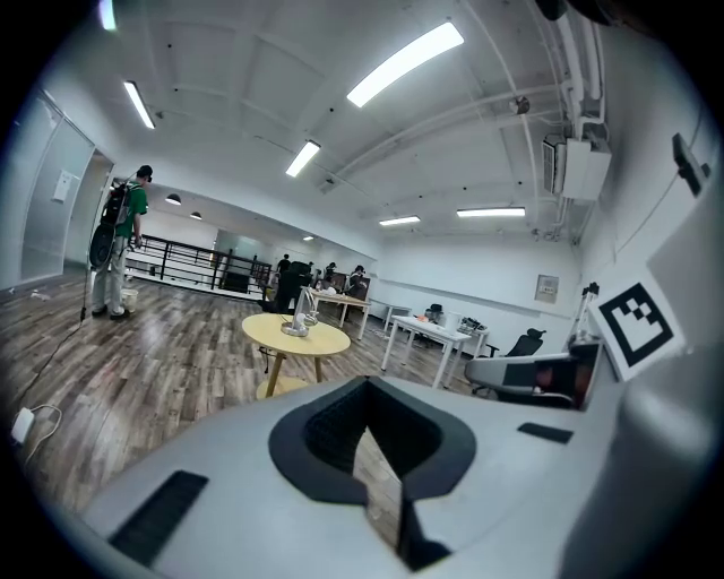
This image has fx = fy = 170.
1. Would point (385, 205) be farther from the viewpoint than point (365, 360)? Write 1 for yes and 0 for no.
1
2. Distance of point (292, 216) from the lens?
~4.10 m
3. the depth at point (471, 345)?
~3.58 m
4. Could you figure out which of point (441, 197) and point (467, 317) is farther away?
Point (467, 317)
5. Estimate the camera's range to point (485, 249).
~3.61 m
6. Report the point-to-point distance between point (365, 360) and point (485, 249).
~3.77 m
